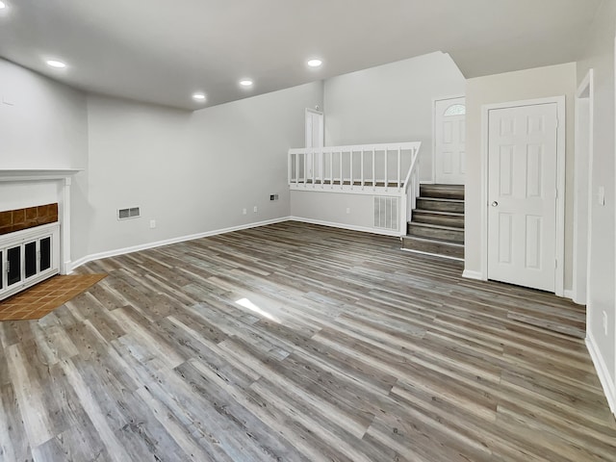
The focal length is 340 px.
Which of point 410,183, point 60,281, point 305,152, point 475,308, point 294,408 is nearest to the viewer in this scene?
point 294,408

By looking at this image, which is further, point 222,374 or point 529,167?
point 529,167

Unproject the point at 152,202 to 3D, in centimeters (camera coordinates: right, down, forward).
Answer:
(-266, -49, 575)

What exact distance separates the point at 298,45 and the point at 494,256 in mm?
3129

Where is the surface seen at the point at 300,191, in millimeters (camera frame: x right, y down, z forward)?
(-179, -989, 8312)

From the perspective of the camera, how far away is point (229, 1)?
86.7 inches

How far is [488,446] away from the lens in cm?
160

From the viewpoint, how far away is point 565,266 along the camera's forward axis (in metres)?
3.46

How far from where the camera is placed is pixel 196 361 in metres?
2.34

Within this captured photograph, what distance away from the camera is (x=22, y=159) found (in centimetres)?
376

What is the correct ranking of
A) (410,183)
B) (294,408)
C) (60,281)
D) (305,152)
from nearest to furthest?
1. (294,408)
2. (60,281)
3. (410,183)
4. (305,152)

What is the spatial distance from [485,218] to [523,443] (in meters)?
2.80

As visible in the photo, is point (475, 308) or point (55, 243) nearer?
point (475, 308)

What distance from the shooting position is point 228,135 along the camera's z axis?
22.7 ft

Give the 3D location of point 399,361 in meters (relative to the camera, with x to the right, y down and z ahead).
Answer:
(0.64, 0.90, 2.33)

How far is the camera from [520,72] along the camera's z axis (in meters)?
3.57

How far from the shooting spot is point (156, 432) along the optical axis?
66.4 inches

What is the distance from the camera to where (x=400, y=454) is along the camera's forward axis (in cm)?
155

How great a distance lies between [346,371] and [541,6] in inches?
107

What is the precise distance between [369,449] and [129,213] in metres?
5.17

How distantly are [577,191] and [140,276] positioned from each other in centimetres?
491

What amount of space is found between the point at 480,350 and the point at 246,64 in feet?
11.2

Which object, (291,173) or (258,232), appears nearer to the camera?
(258,232)
